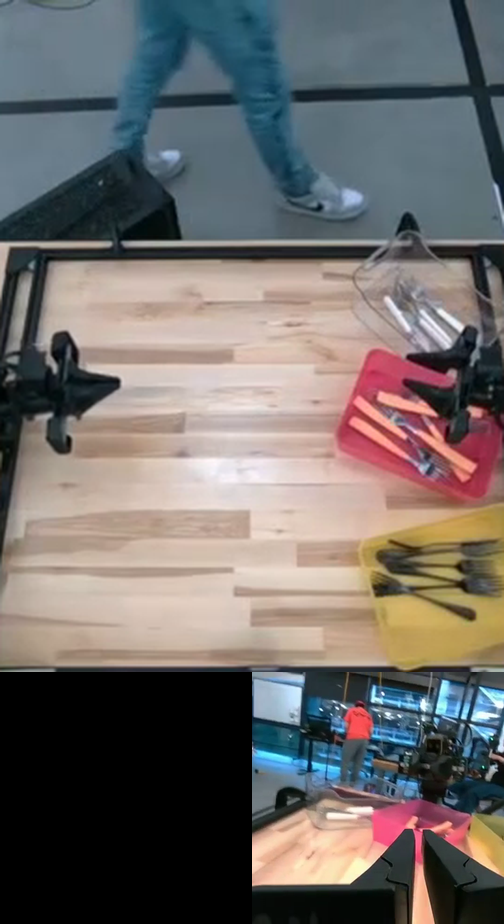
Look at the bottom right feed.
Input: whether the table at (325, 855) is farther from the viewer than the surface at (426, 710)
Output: No
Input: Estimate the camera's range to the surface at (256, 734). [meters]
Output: 4.97 m
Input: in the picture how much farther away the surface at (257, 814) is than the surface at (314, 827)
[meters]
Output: 1.96 m
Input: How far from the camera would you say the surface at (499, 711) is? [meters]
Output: 4.32 m
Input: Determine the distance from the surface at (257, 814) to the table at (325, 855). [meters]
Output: 2.39 m
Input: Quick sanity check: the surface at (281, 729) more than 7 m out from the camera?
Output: No
